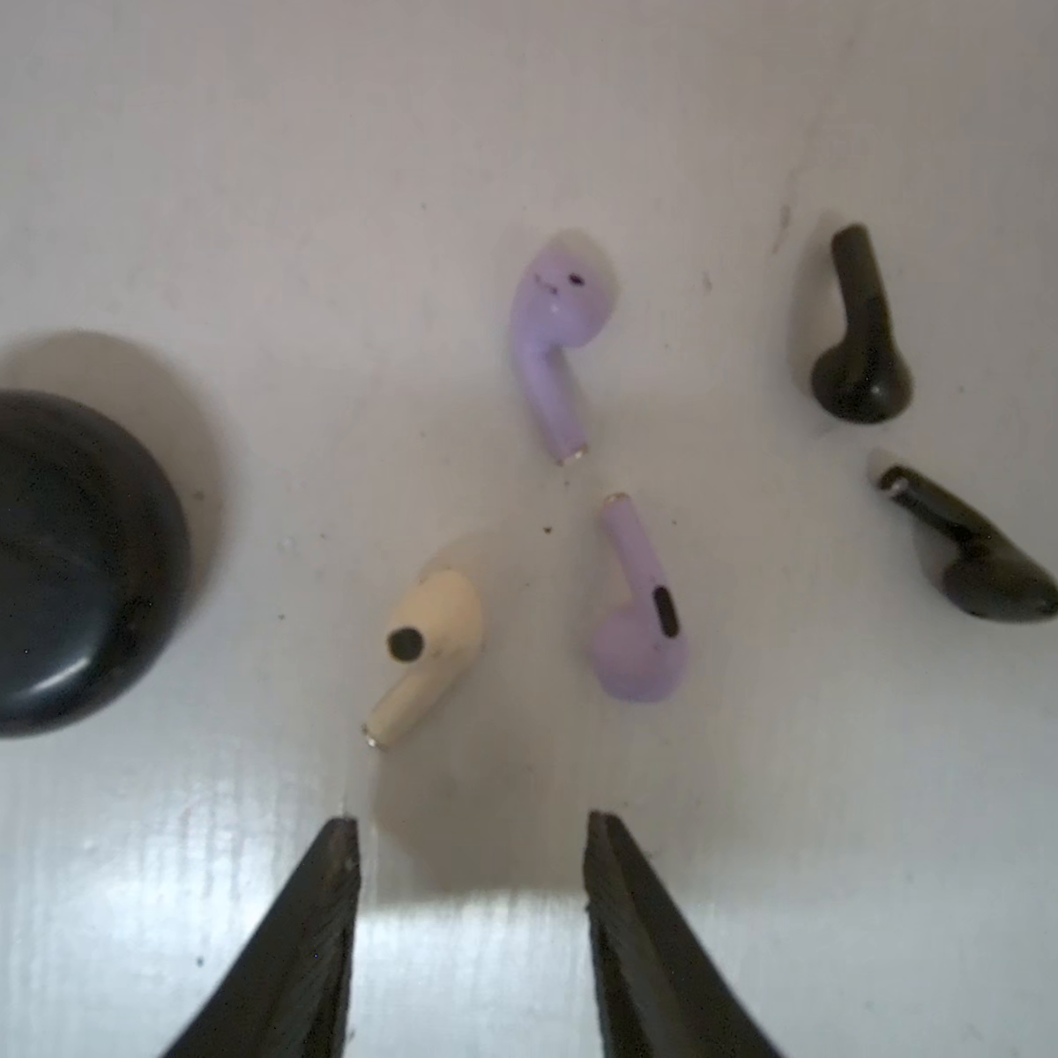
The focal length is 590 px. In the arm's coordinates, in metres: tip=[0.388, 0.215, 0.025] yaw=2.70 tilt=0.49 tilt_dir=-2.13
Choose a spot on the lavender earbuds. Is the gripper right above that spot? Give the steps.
Lavender earbuds: pixel (558, 316)
Where the gripper would land: (461, 811)
Error right in the picture ≈ 0.016 m
Error up in the picture ≈ 0.079 m
Picture right, in the arm's axes = (cos(yaw), sin(yaw)) = (cos(2.70), sin(2.70)) = (-0.904, 0.427)
Picture up, in the arm's axes = (-sin(yaw), cos(yaw)) = (-0.427, -0.904)
Move = error right × picture right + error up × picture up = 0.016 × (-0.904, 0.427) + 0.079 × (-0.427, -0.904) = (-0.048, -0.065) m
New position = tip + move = (0.388, 0.215) + (-0.048, -0.065) = (0.340, 0.150) m
Length of the move = √((-0.048)² + (-0.065)²) = 0.081 m
Lined up (within 0.02 m)? 0.081 ≥ 0.02, so no
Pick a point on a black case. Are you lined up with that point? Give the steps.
Black case: pixel (4, 562)
Where the gripper would land: (461, 811)
Error right in the picture ≈ -0.066 m
Error up in the picture ≈ 0.044 m
Picture right, in the arm's axes = (cos(yaw), sin(yaw)) = (cos(2.70), sin(2.70)) = (-0.904, 0.427)
Picture up, in the arm's axes = (-sin(yaw), cos(yaw)) = (-0.427, -0.904)
Move = error right × picture right + error up × picture up = -0.066 × (-0.904, 0.427) + 0.044 × (-0.427, -0.904) = (0.041, -0.068) m
New position = tip + move = (0.388, 0.215) + (0.041, -0.068) = (0.429, 0.147) m
Length of the move = √(0.041² + (-0.068)²) = 0.079 m
Lined up (within 0.02 m)? 0.079 ≥ 0.02, so no
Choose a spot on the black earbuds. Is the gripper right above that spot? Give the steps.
Black earbuds: pixel (855, 349)
Where the gripper would land: (461, 811)
Error right in the picture ≈ 0.065 m
Error up in the picture ≈ 0.075 m
Picture right, in the arm's axes = (cos(yaw), sin(yaw)) = (cos(2.70), sin(2.70)) = (-0.904, 0.427)
Picture up, in the arm's axes = (-sin(yaw), cos(yaw)) = (-0.427, -0.904)
Move = error right × picture right + error up × picture up = 0.065 × (-0.904, 0.427) + 0.075 × (-0.427, -0.904) = (-0.091, -0.040) m
New position = tip + move = (0.388, 0.215) + (-0.091, -0.040) = (0.297, 0.175) m
Length of the move = √((-0.091)² + (-0.040)²) = 0.099 m
Lined up (within 0.02 m)? 0.099 ≥ 0.02, so no
